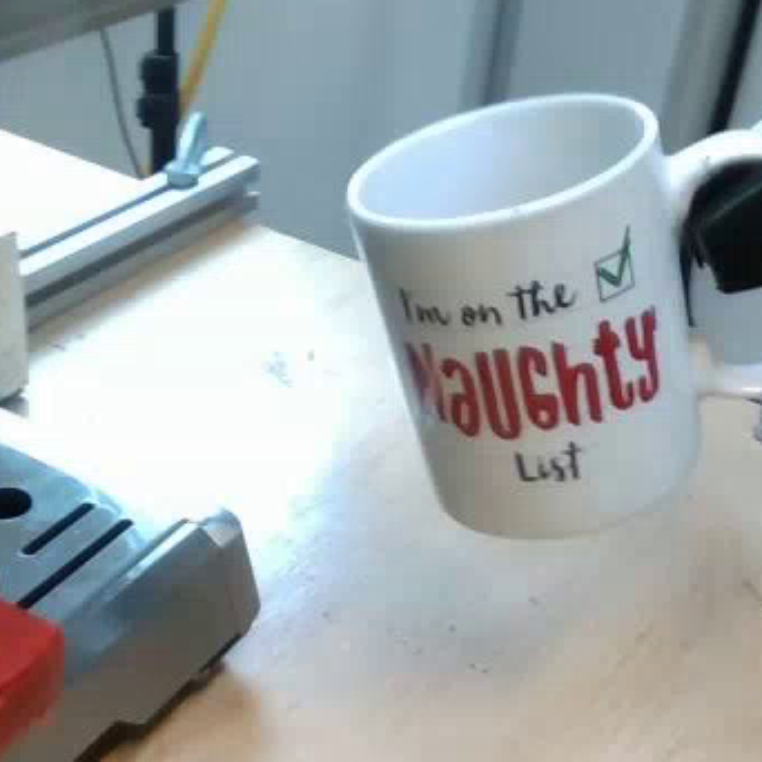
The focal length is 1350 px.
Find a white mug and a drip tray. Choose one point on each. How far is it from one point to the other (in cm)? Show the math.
White mug: pixel (515, 226), depth ≈ 31.0 cm
Drip tray: pixel (150, 596), depth ≈ 42.8 cm
Difference in the image plane ≈ 14.0 cm
Depth difference = 42.8 - 31.0 = 11.8 cm
Total distance = sqrt(difference in the image plane^2 + depth difference^2) = sqrt(14.0^2 + 11.8^2) = 18.3 cm
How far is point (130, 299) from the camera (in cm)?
69.5
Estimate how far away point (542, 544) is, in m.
0.56
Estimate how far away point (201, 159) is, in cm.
77.5
